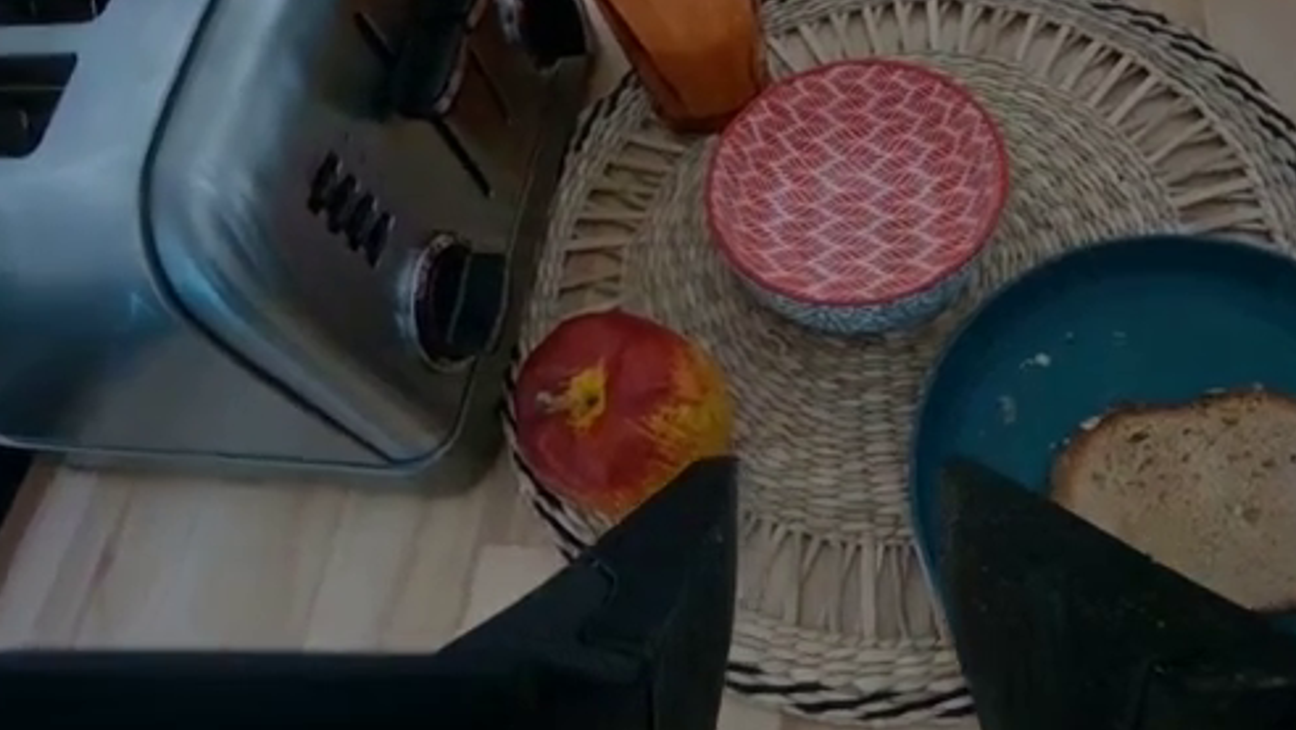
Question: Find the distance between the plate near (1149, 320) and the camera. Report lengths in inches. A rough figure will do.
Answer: about 14 in

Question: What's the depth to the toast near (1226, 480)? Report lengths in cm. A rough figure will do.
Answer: about 31 cm

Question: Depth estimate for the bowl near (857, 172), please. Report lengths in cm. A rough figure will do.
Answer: about 35 cm

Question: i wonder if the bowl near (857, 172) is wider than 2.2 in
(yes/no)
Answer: yes

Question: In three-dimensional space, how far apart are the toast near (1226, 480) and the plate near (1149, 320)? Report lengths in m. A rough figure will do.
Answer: about 0.07 m

